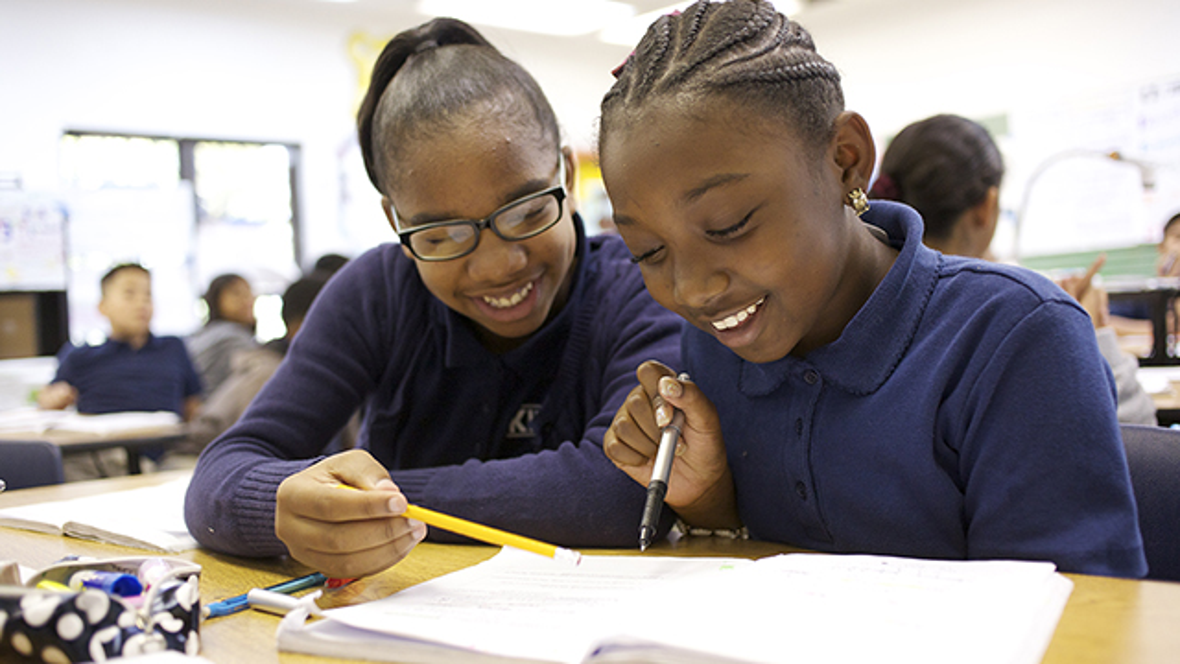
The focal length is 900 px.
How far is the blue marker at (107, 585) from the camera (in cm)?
65.5
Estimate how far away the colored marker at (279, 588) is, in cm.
77.5
